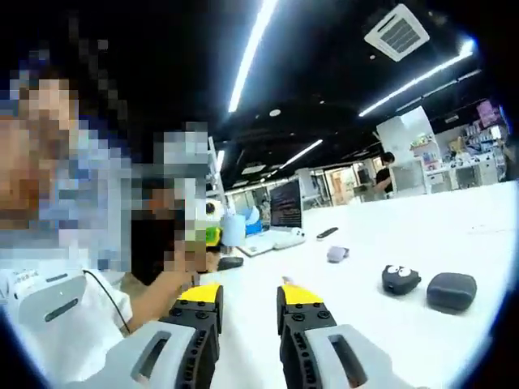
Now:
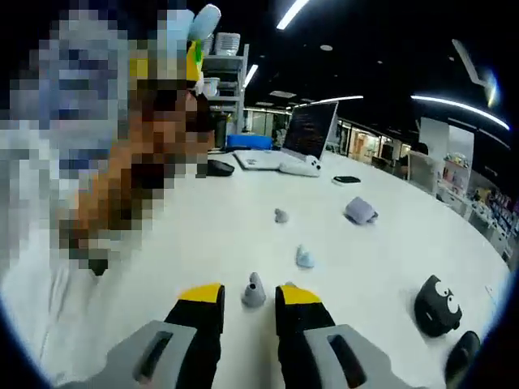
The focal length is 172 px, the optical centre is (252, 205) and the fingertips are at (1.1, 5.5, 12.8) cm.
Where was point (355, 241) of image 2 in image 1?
[338, 276]
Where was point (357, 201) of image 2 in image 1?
[331, 248]
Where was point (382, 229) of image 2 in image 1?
[355, 256]
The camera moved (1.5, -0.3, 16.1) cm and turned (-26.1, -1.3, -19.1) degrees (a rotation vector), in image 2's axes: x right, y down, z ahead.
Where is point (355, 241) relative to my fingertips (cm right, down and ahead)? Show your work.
Match in image 1: (338, 276)
Lens distortion: too large to triangulate
Estimated depth ≈ 19.8 cm
Right of the camera ≈ 14.0 cm
Down from the camera ≈ 4.9 cm
Offset = (right, down, depth) - fingertips = (14.0, 4.9, 19.8) - (1.1, 5.5, 12.8) = (12.9, -0.6, 7.0) cm
Between the fingers? no
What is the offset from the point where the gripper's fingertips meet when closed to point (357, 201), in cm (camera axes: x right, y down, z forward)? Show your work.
Match in image 1: (331, 248)
Lens distortion: too large to triangulate
Estimated depth ≈ 25.4 cm
Right of the camera ≈ 17.9 cm
Down from the camera ≈ -0.7 cm
Offset = (right, down, depth) - fingertips = (17.9, -0.7, 25.4) - (1.1, 5.5, 12.8) = (16.8, -6.2, 12.6) cm
Between the fingers? no
